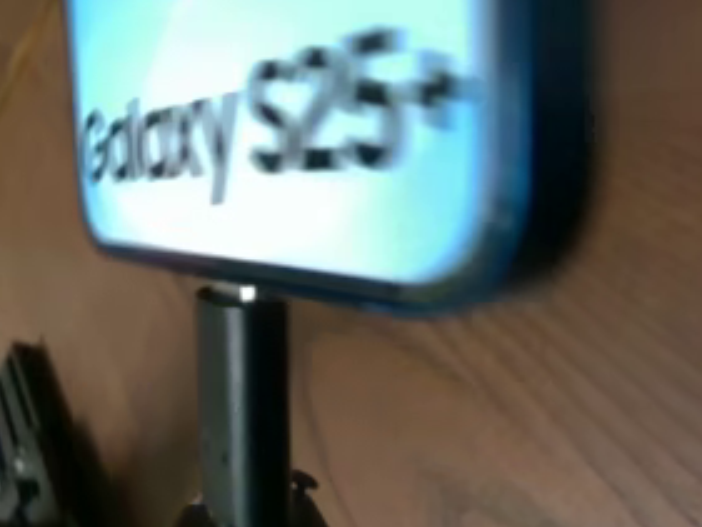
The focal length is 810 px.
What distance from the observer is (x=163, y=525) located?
397mm

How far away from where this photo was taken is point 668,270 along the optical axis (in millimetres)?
256

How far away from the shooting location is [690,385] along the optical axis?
0.24 m

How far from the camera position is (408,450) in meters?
0.30

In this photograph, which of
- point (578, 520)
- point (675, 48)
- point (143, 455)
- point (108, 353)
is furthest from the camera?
point (108, 353)

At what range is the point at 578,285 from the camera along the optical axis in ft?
0.90

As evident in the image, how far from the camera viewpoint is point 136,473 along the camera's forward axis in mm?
427

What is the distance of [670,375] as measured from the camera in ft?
0.81

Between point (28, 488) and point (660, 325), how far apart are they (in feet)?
1.16

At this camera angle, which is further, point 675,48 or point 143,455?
point 143,455

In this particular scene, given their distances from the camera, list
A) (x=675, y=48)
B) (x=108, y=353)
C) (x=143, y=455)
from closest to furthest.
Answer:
1. (x=675, y=48)
2. (x=143, y=455)
3. (x=108, y=353)

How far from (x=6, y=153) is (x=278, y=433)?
2.483 feet

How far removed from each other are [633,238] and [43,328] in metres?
0.44

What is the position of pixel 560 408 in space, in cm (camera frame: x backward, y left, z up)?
(-26.6, -6.4, -4.5)

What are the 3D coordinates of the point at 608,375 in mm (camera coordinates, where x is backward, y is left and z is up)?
(-259, -76, -34)

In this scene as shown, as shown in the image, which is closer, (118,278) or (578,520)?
(578,520)

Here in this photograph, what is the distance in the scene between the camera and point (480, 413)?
0.29 m

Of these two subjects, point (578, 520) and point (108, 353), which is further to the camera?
point (108, 353)

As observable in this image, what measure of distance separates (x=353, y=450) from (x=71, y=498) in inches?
7.83

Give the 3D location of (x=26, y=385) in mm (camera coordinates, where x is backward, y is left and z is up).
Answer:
(-518, 218, -82)

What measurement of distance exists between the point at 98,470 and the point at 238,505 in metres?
0.41

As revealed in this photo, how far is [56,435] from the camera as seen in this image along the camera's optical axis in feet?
1.58

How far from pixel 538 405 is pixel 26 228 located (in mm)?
511
